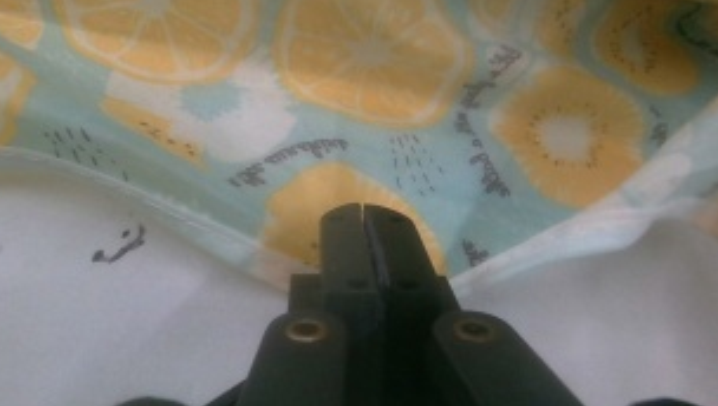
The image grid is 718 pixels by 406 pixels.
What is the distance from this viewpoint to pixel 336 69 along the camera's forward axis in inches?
4.95

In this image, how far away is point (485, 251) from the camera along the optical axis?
0.108 metres

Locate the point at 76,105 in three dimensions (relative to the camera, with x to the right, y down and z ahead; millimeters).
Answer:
(-55, -19, 96)

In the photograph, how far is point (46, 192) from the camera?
0.290 feet

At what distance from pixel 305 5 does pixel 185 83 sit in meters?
0.035

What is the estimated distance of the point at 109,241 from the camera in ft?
0.290

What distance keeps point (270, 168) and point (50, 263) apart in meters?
0.047

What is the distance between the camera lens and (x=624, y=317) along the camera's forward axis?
0.356 ft

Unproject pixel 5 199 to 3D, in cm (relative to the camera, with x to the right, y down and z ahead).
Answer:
(-6.3, -0.1, 8.6)

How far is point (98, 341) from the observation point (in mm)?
90

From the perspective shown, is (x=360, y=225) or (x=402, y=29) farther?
(x=402, y=29)

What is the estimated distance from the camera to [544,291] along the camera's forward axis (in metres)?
0.107

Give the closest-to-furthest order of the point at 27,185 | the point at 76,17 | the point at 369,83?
the point at 27,185
the point at 76,17
the point at 369,83

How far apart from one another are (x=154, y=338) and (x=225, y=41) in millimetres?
70

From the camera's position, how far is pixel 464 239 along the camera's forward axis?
0.108 metres

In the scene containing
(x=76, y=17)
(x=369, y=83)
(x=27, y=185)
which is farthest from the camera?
(x=369, y=83)

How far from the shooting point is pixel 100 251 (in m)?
0.091

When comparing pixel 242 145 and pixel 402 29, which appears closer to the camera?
pixel 242 145

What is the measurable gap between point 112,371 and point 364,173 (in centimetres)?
6.2

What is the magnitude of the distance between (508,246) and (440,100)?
4.4cm

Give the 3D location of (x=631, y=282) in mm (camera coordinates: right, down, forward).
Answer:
(58, 17, 115)
